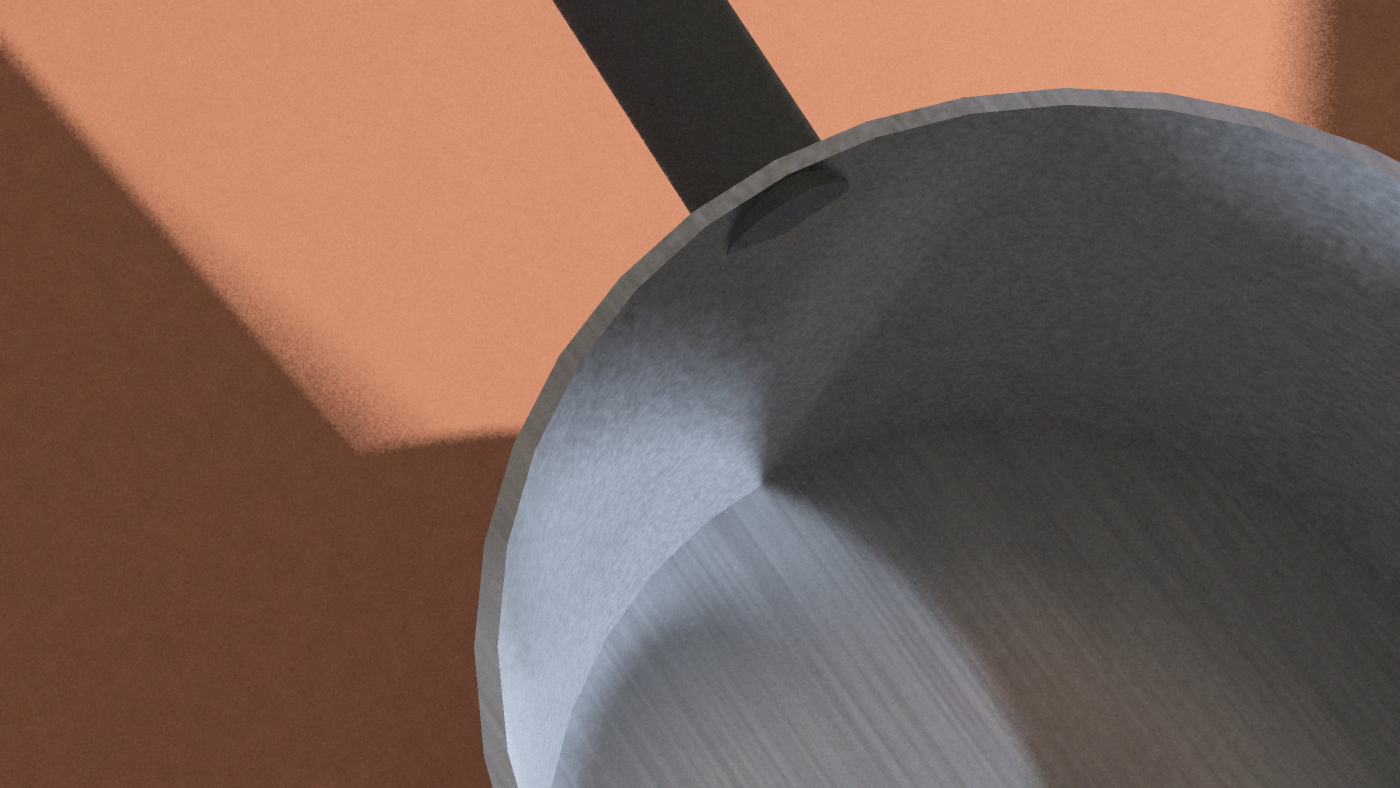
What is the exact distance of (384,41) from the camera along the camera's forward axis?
0.48m

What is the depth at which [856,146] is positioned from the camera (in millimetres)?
357

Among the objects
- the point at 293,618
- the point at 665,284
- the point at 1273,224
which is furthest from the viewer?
the point at 293,618

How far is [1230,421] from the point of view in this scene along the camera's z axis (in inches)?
16.69

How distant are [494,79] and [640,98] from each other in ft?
0.39

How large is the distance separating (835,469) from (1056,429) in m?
0.04

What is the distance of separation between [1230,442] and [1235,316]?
0.04 m

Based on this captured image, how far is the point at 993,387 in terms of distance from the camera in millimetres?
430

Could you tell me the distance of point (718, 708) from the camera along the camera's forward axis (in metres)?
0.41

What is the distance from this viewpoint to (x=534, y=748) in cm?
37.4

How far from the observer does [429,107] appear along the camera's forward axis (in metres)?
0.47

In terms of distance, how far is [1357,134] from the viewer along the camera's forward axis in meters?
0.47

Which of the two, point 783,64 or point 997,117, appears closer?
point 997,117

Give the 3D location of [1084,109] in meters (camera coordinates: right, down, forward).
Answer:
(0.056, -0.041, 0.362)

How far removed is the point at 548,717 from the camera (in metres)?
0.39

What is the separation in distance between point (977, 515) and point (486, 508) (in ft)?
0.28

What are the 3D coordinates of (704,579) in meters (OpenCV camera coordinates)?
(0.001, 0.031, 0.424)

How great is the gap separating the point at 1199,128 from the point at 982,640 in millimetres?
101

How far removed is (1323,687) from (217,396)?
197 millimetres

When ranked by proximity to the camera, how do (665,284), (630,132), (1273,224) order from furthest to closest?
(630,132)
(1273,224)
(665,284)

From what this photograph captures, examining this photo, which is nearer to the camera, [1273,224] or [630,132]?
[1273,224]

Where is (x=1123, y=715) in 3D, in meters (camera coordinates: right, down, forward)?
(0.070, 0.053, 0.413)
